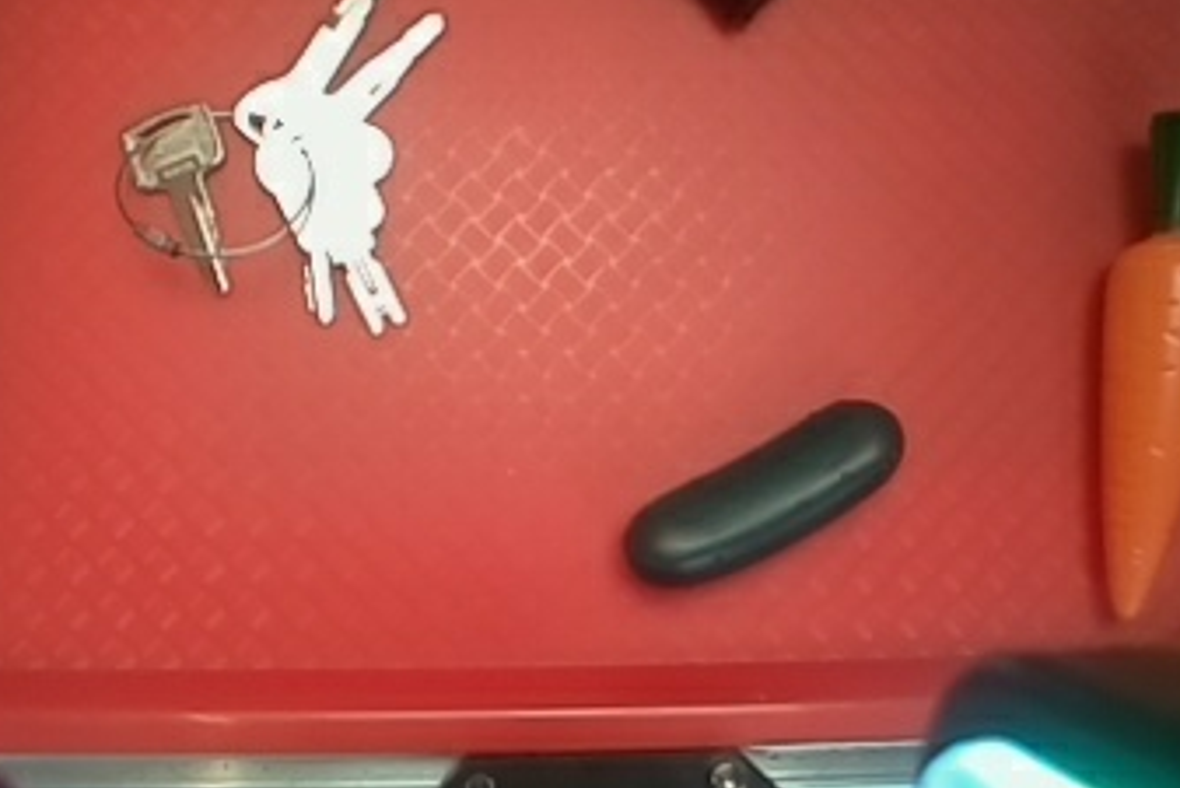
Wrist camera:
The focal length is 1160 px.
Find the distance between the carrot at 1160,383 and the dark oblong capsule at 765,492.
~107 mm
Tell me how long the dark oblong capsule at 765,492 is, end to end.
~76 mm
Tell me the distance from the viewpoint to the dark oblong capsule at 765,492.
~287 mm
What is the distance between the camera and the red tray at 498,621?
~298 mm
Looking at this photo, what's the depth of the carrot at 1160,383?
~290 mm
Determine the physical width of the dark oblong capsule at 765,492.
~25 mm
